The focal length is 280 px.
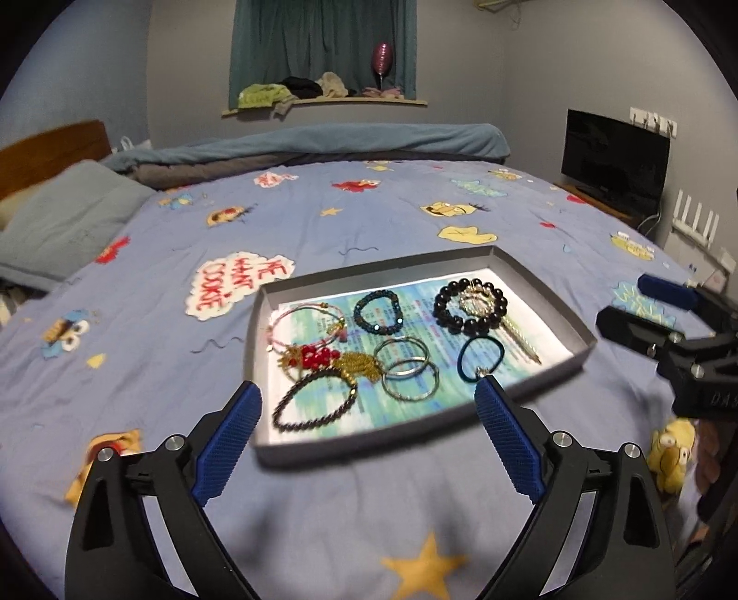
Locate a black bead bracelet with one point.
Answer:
[470,307]

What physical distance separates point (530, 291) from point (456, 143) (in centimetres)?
103.4

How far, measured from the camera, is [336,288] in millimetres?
320

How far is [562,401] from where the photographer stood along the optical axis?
0.189 m

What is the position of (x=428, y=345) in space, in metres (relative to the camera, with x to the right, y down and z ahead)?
(0.055, 0.038, 0.259)

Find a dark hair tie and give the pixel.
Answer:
[480,357]

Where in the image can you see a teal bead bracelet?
(378,312)

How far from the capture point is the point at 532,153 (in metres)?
1.642

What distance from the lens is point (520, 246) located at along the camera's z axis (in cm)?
41.6

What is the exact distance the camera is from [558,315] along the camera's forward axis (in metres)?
0.248

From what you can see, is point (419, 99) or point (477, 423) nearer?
point (477, 423)

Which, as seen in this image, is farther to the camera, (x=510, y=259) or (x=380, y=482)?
(x=510, y=259)

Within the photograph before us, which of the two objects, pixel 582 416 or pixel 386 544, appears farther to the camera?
pixel 582 416

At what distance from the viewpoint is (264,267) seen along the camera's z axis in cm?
37.9

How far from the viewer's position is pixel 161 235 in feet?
1.628

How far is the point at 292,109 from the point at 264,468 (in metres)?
2.310

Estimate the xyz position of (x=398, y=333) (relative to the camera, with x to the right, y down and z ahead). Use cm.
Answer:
(2.9, 2.7, 27.5)

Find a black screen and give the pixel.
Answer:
(614,156)

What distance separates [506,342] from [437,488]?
0.160m

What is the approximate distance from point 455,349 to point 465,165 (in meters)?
0.989

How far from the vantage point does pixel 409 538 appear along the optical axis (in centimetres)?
12.6

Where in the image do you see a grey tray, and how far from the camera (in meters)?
(544,296), 0.268 meters

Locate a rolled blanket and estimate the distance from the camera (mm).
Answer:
(323,143), 984 mm
